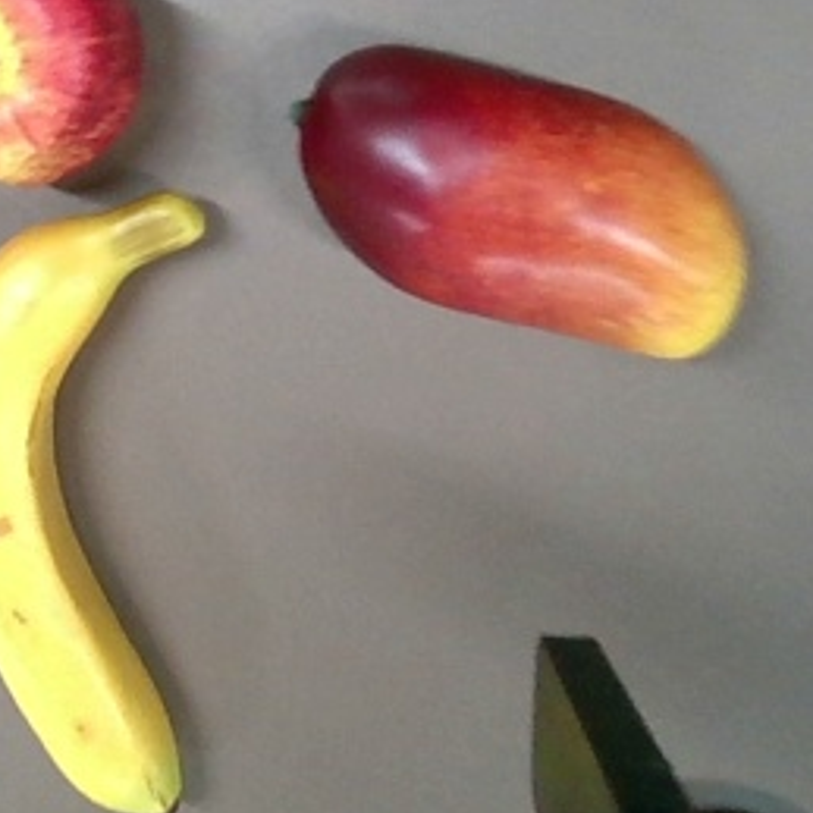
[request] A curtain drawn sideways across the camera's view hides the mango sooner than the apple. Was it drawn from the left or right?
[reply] right
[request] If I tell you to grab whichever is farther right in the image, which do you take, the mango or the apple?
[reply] the mango
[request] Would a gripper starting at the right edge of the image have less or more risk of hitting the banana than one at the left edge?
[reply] less
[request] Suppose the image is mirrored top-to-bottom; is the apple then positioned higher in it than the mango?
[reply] no
